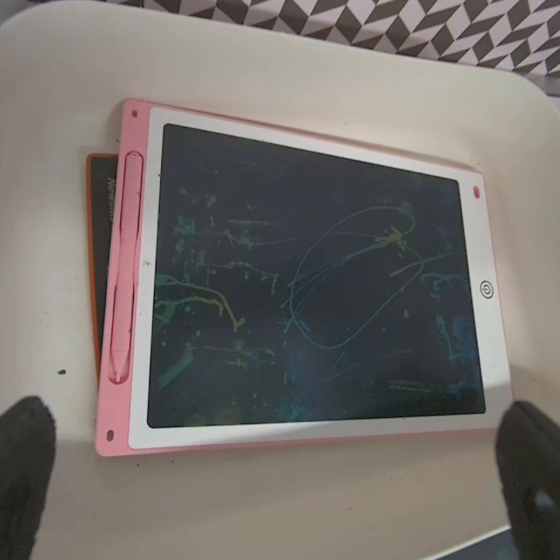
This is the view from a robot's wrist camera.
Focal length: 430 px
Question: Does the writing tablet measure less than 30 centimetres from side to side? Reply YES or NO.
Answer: YES

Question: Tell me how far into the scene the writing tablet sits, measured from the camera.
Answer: Somewhere near 27.6 centimetres.

